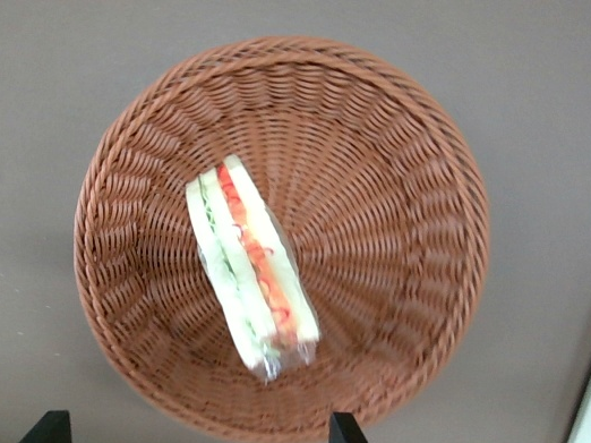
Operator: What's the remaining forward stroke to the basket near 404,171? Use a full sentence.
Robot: Looking down the gripper's axis, the fingertips are behind the basket near 404,171 by 18.5 cm.
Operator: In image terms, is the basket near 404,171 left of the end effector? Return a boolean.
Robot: False
